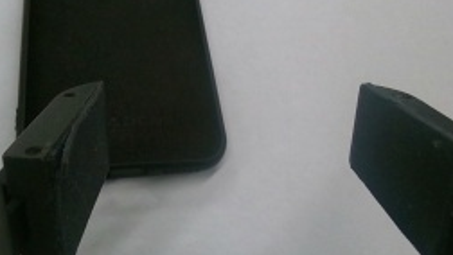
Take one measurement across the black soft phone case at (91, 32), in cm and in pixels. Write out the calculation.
True span ≈ 8.2 cm
Edges: (24, 32), (204, 32)
Span in the image = 204 − 24 = 180 px
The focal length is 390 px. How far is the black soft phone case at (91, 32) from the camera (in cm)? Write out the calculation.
Depth = focal length × true span / span in the image = 390 × 8.2 / 180 = 17.8 cm
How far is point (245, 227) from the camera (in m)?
0.151
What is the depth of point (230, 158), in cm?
16.4
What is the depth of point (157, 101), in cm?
16.7
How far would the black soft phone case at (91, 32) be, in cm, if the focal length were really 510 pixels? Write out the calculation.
Depth = focal length × true span / span in the image = 510 × 8.2 / 180 = 23.2 cm
